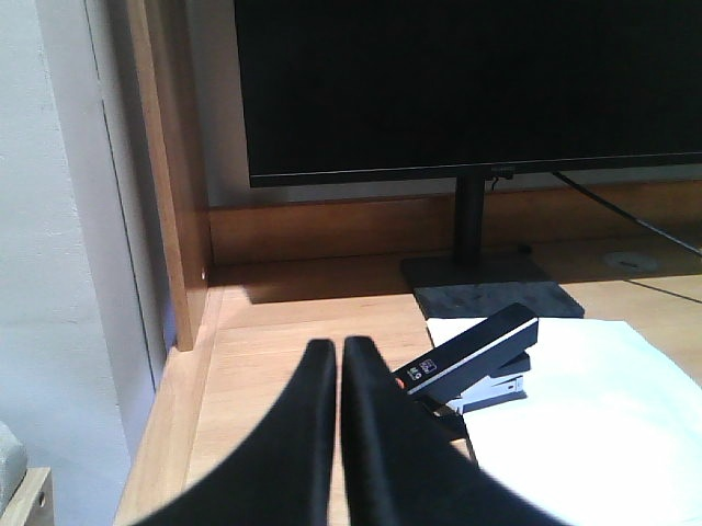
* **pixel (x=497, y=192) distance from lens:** 77.3 centimeters
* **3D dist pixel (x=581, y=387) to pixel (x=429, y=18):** 37.0 centimeters
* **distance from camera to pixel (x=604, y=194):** 79.1 centimeters
